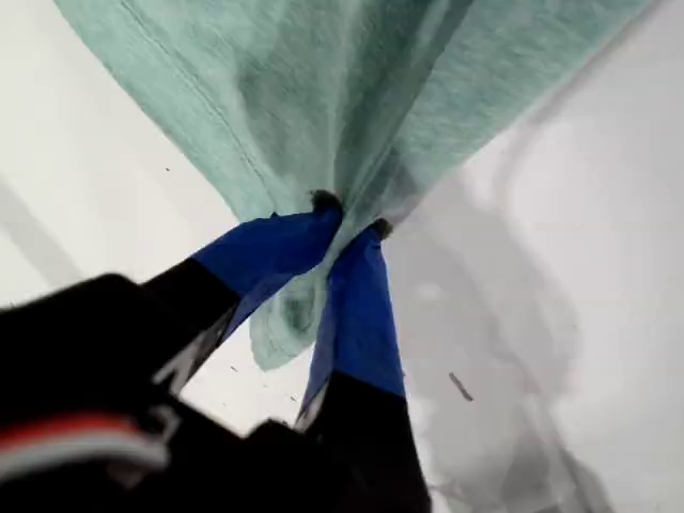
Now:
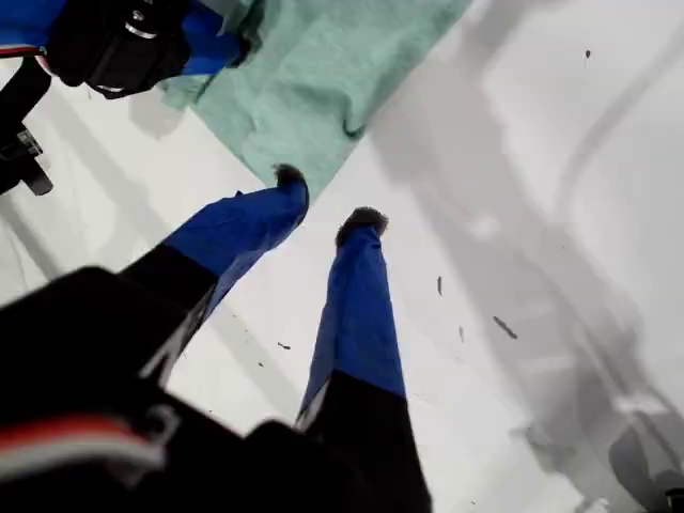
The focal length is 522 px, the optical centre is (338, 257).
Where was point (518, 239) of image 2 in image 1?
[502, 304]
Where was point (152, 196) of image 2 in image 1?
out of view
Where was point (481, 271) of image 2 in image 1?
[440, 325]
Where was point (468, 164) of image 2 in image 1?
[453, 197]
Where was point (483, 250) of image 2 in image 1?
[449, 304]
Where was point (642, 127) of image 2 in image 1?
out of view
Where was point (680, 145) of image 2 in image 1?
out of view
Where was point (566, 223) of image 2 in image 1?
[576, 302]
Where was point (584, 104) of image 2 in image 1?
[664, 161]
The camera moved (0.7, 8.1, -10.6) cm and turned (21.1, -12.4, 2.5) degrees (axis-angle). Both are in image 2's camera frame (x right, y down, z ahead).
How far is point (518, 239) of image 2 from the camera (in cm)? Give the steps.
Same point in image 1: (502, 304)
Lens distortion: small
Without the rotation = (502, 304) rotated by (-21.1, 12.4, -2.5) degrees = (674, 520)
Parallax in y = 520 − 239 = 281 px
Pixels from centre = 520 − 257 = 263 px
Depth = (focal length × move down − pixels from centre × move ahead) ÷ parallax = (522 × 8.1 − 263 × (-10.6)) ÷ 281 = (4228.2 − (-2787.8)) ÷ 281 = 7016 ÷ 281 = 25.0 cm
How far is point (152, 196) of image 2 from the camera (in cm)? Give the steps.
Same point in image 1: out of view, so can't triangulate
Depth ≈ 38.1 cm
